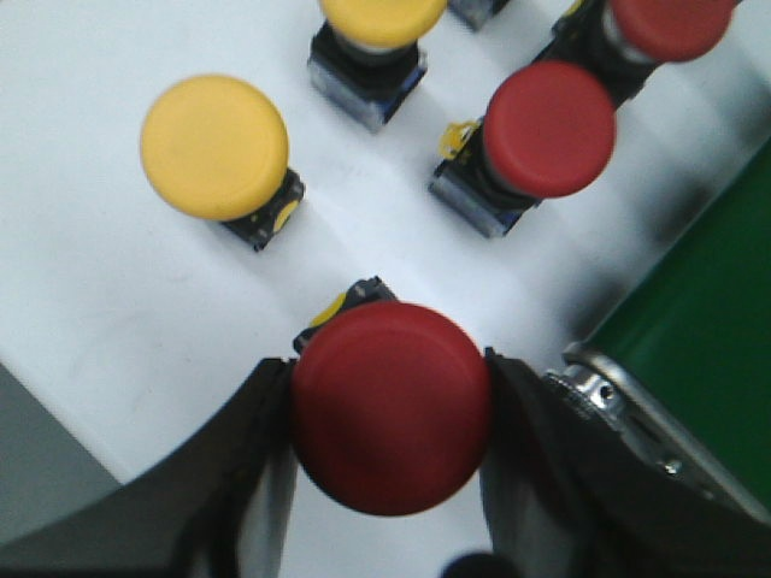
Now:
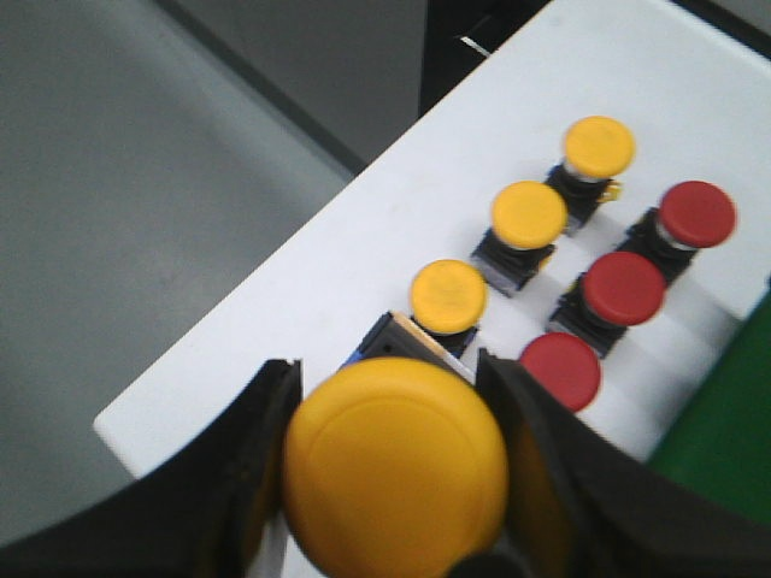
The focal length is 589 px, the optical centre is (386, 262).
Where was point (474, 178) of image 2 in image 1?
out of view
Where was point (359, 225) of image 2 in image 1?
out of view
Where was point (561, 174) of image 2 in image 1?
out of view
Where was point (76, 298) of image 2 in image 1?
out of view
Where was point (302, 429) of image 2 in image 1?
moved
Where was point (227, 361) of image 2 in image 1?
[26, 93]
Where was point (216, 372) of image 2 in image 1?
[8, 109]
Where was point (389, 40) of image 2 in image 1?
out of view
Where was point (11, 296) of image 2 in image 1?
out of view
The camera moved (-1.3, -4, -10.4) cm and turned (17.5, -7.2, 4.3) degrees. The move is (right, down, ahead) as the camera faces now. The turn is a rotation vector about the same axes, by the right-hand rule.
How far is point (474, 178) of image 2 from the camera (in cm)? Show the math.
Match in image 1: out of view, so can't triangulate
Depth by eye ≈ 39.7 cm
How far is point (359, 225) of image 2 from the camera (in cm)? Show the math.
Match in image 1: out of view, so can't triangulate
Depth by eye ≈ 38.5 cm
